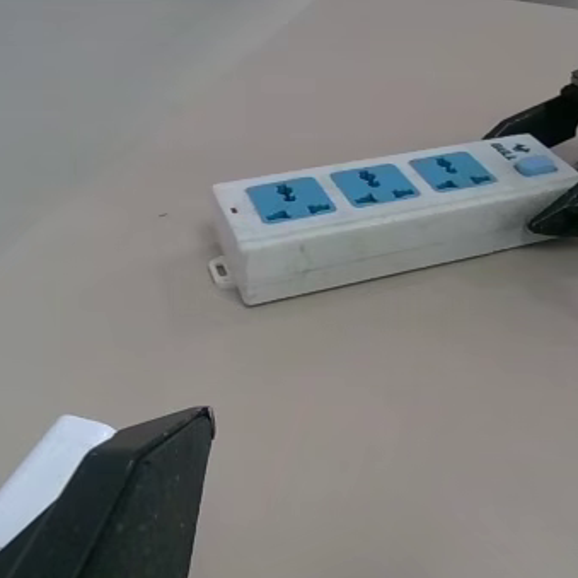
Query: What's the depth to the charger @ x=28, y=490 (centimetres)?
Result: Looks like 19.0 cm.
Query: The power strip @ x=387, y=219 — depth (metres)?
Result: I'd say 0.295 m.
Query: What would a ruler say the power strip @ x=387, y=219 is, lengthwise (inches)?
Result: Looks like 6.5 in.
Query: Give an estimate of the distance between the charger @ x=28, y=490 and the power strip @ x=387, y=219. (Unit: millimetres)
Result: Just about 180 mm.
